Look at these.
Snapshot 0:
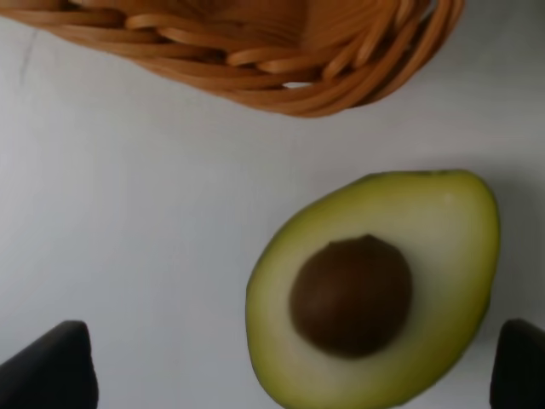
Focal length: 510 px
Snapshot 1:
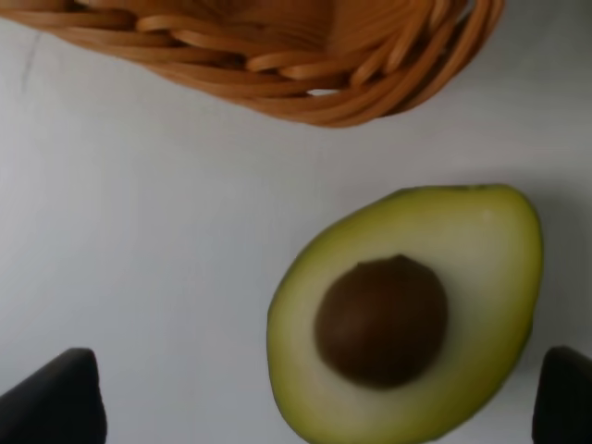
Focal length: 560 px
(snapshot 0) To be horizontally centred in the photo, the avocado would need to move left.
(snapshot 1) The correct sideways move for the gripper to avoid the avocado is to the left.
